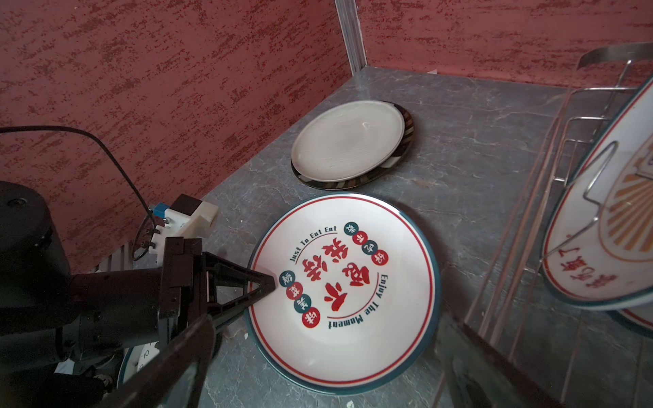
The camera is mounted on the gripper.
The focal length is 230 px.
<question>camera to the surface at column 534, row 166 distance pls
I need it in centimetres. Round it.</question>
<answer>~29 centimetres.</answer>
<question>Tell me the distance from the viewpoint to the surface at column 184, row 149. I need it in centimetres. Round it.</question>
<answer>~51 centimetres.</answer>
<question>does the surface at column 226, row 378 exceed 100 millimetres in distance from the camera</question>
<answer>Yep.</answer>
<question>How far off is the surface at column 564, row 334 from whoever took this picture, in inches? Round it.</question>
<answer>~7 inches.</answer>
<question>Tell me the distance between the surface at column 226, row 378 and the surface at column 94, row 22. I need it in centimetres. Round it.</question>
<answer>~53 centimetres.</answer>
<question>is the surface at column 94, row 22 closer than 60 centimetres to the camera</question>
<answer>Yep.</answer>
